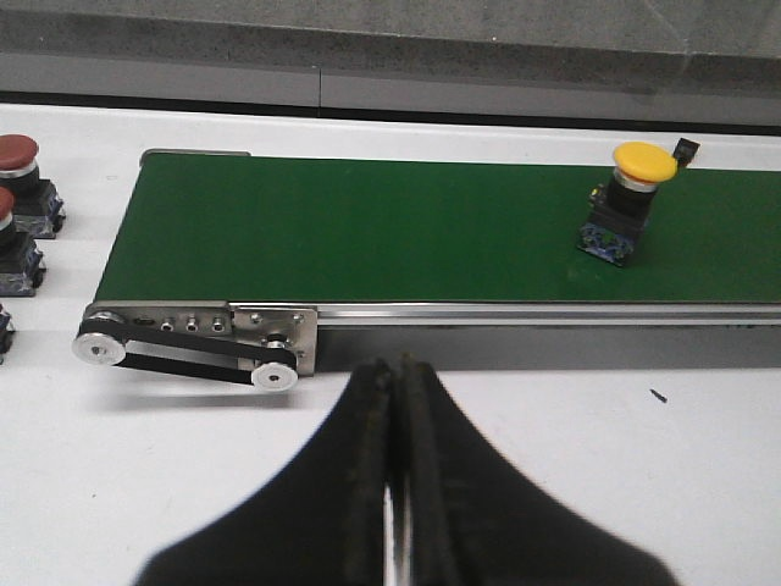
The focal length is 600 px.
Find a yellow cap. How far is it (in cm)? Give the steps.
Location: (643, 161)
Edge pixels: (615, 162), (675, 162)
Size in pixels = 675 - 615 = 60 px
True size ≈ 3.8 cm
Depth = focal length · true size / size in pixels = 600 · 3.8 / 60 = 38.0 cm
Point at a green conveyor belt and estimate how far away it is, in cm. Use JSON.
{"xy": [232, 228], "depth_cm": 39.8}
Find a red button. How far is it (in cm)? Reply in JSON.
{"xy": [17, 147], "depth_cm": 42.8}
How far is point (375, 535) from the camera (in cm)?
6.7
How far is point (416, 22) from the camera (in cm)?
59.4
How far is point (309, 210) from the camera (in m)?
0.419
